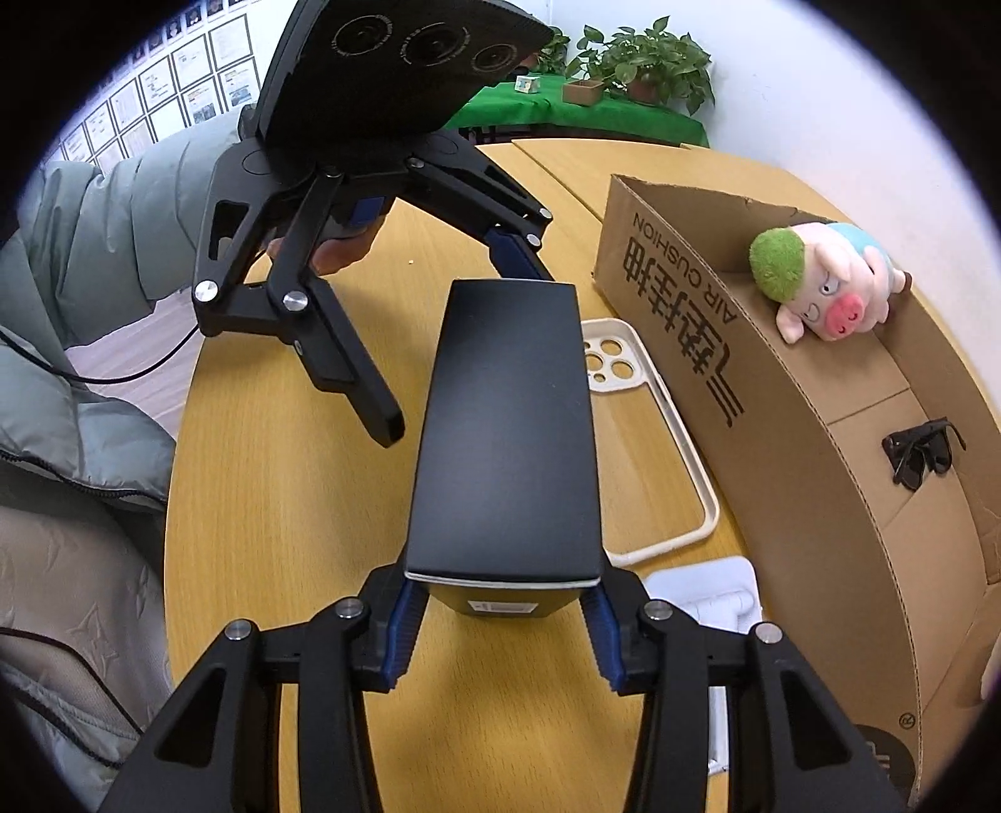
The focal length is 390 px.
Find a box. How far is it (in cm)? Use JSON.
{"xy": [505, 512], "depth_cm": 7.9}
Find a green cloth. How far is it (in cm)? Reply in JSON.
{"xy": [498, 106], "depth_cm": 69.5}
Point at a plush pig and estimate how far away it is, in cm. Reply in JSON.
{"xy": [811, 283], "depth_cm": 20.0}
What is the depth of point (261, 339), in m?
0.245
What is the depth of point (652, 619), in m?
0.070
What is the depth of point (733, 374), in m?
0.154
